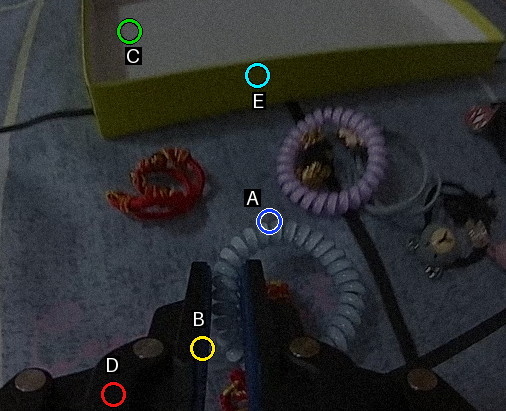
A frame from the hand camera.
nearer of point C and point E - Point E.
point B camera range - 8 centimeters.
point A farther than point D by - 10 centimeters.
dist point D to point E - 15 centimeters.
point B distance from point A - 9 centimeters.
